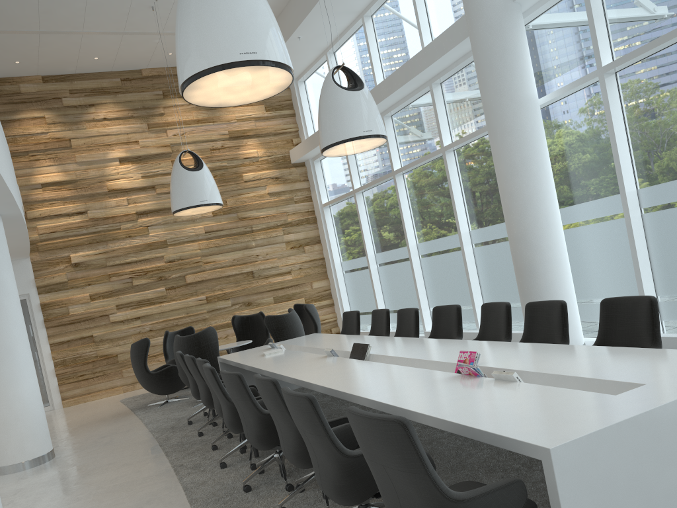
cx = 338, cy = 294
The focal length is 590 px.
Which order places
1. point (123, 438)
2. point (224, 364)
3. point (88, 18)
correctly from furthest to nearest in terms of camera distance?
point (88, 18), point (224, 364), point (123, 438)

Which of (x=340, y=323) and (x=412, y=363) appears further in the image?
(x=340, y=323)

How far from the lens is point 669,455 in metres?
2.45

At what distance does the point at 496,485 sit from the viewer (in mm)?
2261

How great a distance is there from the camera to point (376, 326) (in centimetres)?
787

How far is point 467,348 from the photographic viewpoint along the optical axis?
476 centimetres

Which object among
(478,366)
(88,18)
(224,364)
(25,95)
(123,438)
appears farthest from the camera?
(25,95)

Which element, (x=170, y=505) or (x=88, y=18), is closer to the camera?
(x=170, y=505)

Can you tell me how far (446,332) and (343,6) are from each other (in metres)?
6.87

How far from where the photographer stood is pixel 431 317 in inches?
432

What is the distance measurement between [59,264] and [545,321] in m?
10.2

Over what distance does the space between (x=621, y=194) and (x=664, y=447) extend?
4845mm

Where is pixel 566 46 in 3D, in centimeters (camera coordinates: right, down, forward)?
(274, -299, 707)

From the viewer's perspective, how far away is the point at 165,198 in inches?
500

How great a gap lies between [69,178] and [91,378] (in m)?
4.12

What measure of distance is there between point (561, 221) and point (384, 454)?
18.7 ft

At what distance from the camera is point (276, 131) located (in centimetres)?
1359

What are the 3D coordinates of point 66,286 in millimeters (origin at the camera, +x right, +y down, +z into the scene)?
(-5544, -161, 11947)

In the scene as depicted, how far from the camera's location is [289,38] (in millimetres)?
11227

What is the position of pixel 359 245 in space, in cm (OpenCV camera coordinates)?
(46, -107, 1285)

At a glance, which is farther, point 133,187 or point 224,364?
point 133,187

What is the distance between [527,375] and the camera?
11.6 ft

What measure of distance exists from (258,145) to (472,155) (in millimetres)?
6016
